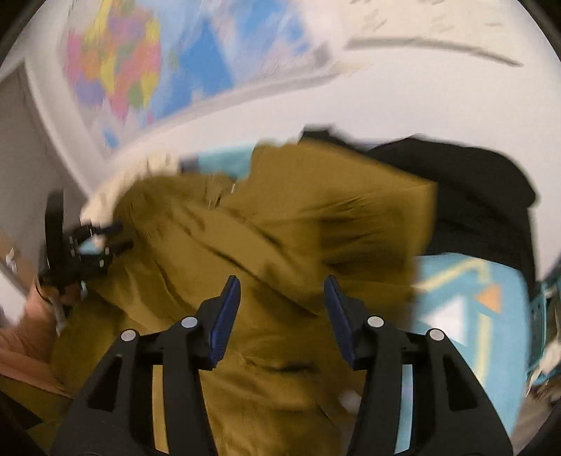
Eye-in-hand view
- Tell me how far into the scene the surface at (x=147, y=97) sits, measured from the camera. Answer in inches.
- About 14.7 inches
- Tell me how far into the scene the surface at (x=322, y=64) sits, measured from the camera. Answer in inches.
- About 8.9 inches
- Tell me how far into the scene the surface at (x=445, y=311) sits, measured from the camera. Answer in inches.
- About 4.8 inches
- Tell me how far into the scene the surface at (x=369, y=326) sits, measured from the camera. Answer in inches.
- About 2.7 inches
